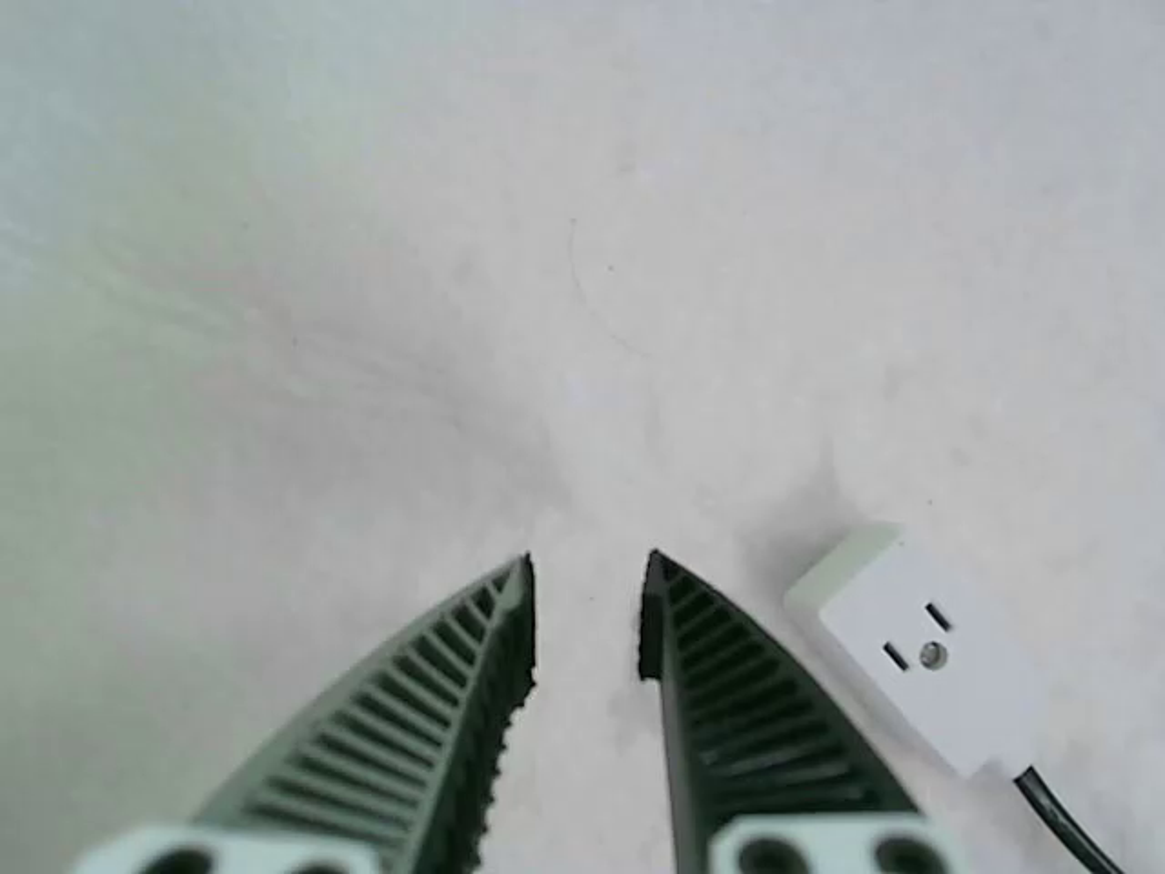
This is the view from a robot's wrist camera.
End to end, the white plug spans about 0.05 m.
To grasp the white plug, the gripper must open about 0.03 m.
In this image, the depth of the white plug is roughly 0.16 m.
